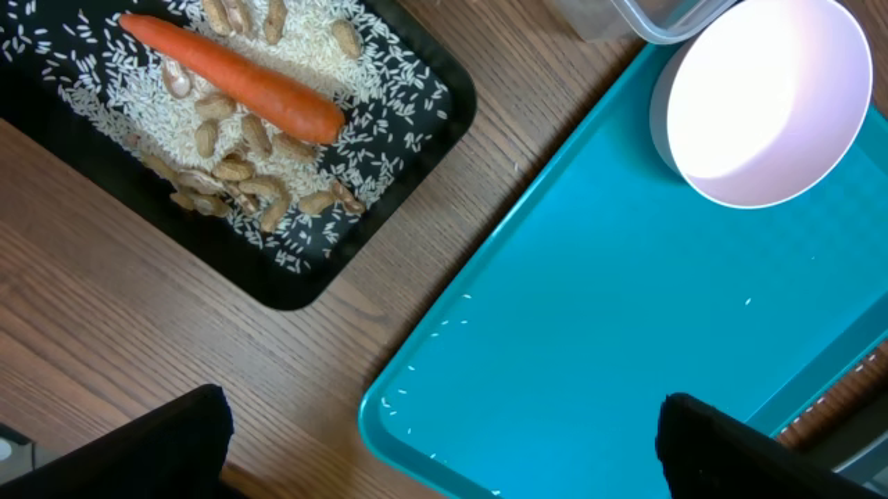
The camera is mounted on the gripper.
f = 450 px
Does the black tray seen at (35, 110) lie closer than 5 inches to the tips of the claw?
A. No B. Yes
A
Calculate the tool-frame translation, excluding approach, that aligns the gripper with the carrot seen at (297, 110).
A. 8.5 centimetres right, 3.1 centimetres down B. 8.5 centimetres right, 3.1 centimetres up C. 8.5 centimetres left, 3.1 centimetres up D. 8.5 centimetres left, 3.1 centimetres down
C
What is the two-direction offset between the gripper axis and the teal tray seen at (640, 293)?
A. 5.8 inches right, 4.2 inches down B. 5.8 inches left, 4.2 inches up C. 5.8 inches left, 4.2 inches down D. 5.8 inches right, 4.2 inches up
A
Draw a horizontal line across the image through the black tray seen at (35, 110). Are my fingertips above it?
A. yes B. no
B
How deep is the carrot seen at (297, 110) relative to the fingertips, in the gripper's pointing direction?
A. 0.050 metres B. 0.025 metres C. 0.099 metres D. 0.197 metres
D
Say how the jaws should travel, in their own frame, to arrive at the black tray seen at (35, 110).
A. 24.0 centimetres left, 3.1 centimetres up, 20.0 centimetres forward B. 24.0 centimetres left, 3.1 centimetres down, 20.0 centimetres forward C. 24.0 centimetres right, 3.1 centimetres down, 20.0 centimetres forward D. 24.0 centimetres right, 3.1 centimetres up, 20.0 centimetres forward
A
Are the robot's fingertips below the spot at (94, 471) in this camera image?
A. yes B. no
B
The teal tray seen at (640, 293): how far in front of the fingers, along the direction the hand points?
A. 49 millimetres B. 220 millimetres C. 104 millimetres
B
